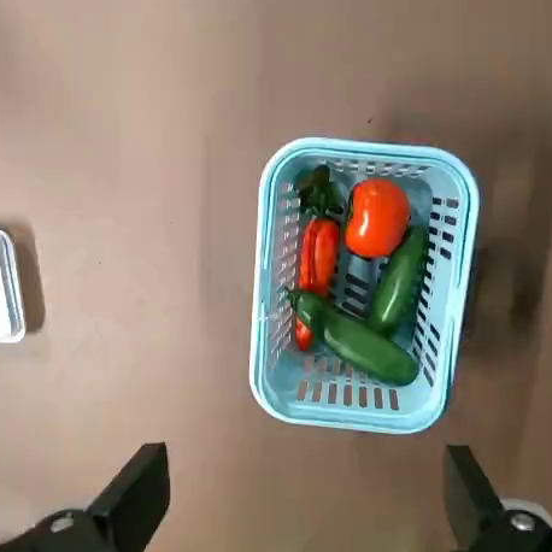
Operator: Is the basket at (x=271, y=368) to the gripper's left or to its right?
Robot: left
Operator: If the jaws kept going straight ahead, would they pass within 0.7 inches of the red pepper? Answer yes or no.
Robot: no
Operator: What planar nudge makes the fingers point straight at the tomato? Roughly is fine.
Robot: right 2 inches; up 3 inches
Operator: The basket — how far ahead of the fingertips along the approach axis? Roughly is fine.
Robot: 13 inches
